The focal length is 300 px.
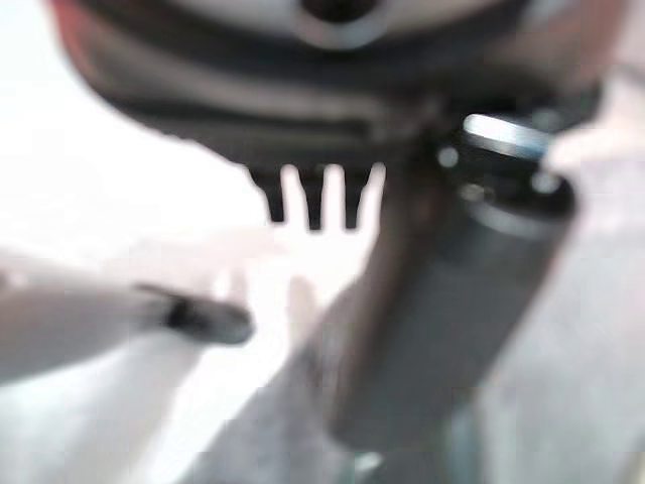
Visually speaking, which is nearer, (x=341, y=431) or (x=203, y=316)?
(x=341, y=431)

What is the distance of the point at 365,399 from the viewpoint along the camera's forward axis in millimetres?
78

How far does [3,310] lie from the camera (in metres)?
0.134

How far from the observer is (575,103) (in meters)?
0.050

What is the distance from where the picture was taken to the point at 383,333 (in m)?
0.064

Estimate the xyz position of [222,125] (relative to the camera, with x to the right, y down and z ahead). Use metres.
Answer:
(-0.021, -0.023, 0.055)

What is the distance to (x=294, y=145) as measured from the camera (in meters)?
0.062

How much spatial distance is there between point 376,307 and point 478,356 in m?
0.022

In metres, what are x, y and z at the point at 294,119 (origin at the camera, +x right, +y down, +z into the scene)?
(-0.007, -0.023, 0.052)

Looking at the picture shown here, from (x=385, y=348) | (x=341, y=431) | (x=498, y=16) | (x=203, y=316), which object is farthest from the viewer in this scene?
(x=203, y=316)

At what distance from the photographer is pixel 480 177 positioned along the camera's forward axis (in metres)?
0.051

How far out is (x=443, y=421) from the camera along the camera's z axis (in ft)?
0.253

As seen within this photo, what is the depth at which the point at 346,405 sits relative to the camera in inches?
3.33

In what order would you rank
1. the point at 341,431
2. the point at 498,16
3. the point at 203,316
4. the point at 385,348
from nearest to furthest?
the point at 498,16 → the point at 385,348 → the point at 341,431 → the point at 203,316

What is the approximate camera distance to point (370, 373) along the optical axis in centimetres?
7.2

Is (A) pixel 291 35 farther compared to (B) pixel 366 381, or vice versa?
(B) pixel 366 381

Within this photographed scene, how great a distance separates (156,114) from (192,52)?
17 millimetres

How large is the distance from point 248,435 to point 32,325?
13.81 inches

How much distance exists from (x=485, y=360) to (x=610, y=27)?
58mm

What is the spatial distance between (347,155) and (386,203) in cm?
1.3

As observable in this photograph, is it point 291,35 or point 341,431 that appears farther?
point 341,431

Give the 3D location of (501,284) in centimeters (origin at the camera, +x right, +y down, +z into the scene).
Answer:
(2.7, 0.5, 4.9)

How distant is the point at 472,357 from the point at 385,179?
41mm
